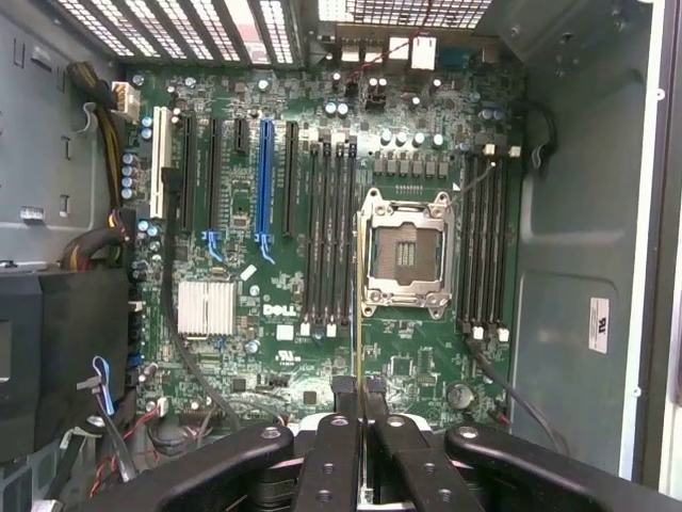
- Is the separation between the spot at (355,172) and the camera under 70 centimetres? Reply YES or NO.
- YES
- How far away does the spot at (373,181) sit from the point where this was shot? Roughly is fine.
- ~34 centimetres
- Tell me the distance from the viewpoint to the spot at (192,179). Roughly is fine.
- ~33 centimetres
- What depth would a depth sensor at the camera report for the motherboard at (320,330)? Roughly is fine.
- ~33 centimetres
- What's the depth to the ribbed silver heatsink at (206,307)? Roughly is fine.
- ~33 centimetres
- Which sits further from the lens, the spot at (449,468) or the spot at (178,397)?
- the spot at (178,397)
